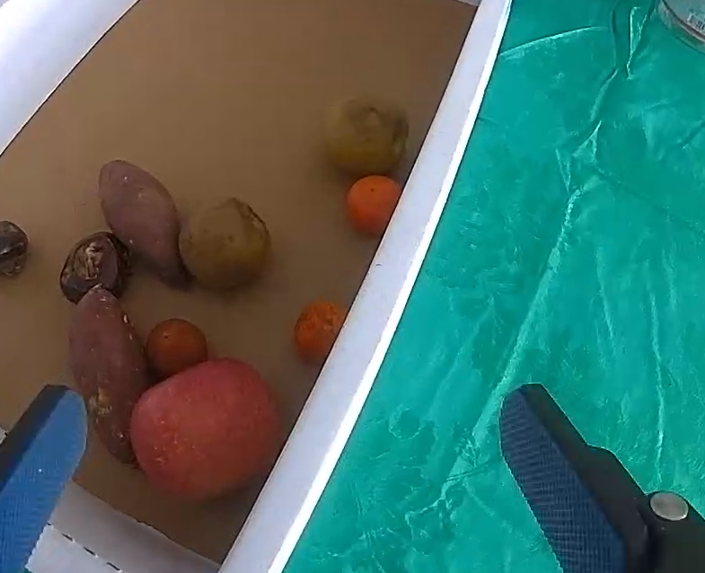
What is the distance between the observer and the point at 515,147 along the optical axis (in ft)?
1.168

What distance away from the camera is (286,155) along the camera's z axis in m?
0.338

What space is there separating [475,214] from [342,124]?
0.322ft

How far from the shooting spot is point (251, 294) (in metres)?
0.299

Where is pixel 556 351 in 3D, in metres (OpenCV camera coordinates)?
(0.116, 0.038, 0.298)

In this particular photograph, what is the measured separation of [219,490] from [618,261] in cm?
26.6

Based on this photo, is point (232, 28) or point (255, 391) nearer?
point (255, 391)

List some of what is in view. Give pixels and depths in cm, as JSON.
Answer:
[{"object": "round brownish-green fruit", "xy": [225, 242], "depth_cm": 27.0}]

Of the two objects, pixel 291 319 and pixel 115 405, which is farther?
pixel 291 319

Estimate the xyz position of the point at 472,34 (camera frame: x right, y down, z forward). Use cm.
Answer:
(6.6, -12.9, 26.3)

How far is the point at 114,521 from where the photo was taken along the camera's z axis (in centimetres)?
24.2

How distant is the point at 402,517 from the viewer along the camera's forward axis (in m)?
0.259

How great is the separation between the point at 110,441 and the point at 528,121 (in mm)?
332

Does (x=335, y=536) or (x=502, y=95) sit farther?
(x=502, y=95)

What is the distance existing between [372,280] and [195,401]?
0.289 ft

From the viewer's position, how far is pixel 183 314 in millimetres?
292

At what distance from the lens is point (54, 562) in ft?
0.504

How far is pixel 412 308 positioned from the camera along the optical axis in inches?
12.04
